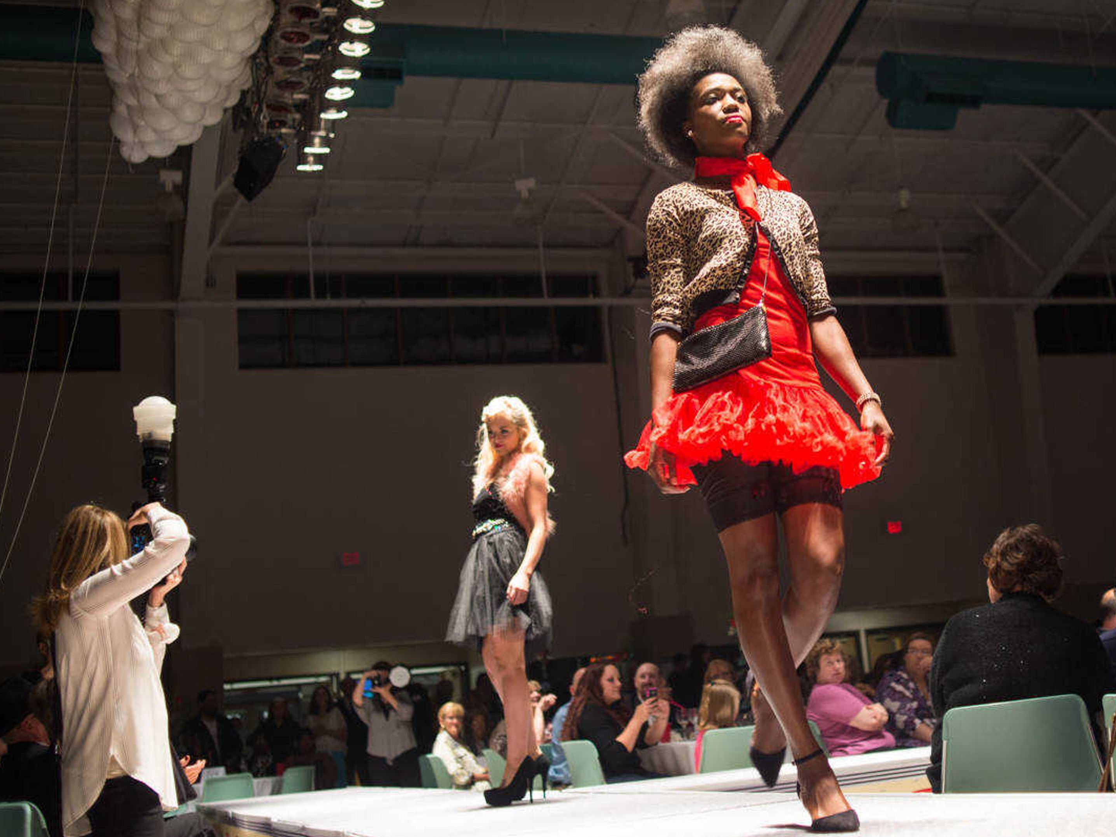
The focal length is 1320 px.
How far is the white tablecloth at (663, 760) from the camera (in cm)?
631.2
